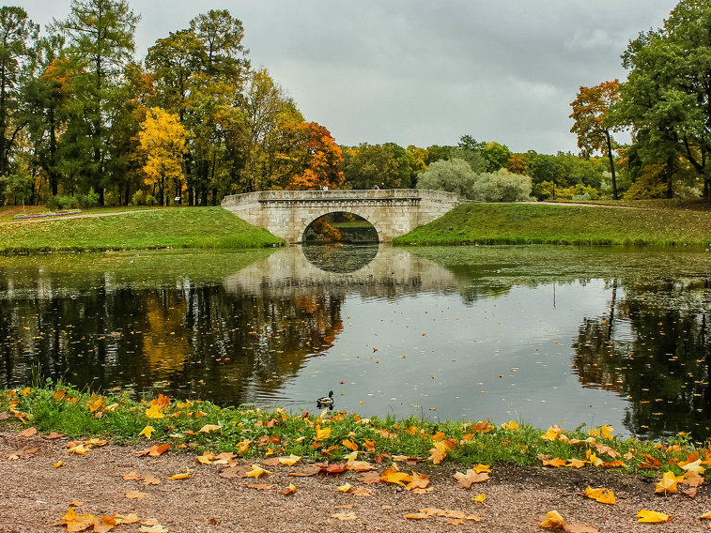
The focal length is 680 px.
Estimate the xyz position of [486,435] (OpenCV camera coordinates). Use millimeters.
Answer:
(1215, 1580, 6438)

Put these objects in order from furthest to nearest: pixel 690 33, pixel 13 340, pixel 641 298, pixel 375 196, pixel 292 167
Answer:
pixel 292 167 → pixel 375 196 → pixel 690 33 → pixel 641 298 → pixel 13 340

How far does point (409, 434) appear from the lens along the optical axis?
649 centimetres

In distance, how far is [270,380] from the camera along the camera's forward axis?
10.3m

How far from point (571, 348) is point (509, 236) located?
3011 cm

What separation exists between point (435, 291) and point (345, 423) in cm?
1404

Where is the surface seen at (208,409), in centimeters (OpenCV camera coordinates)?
(-162, 158, 749)

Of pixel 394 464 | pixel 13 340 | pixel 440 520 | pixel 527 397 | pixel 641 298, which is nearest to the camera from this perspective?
pixel 440 520

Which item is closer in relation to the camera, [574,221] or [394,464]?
[394,464]

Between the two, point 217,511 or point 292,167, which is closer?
point 217,511

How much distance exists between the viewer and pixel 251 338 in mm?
13492

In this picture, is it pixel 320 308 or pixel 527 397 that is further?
pixel 320 308

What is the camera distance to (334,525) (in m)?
4.52

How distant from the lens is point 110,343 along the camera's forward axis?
12.8 meters

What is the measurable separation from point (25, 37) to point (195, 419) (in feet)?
197

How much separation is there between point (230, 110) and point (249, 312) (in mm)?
36855

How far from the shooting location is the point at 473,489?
17.2ft

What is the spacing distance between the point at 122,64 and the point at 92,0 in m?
5.12

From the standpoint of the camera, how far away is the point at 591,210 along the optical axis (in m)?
42.7

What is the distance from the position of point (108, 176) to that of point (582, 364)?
4816 cm

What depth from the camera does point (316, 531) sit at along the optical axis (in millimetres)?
4401

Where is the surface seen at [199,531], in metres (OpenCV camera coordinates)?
(-1.00, 1.69, 4.36)

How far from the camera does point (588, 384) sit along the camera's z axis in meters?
9.87
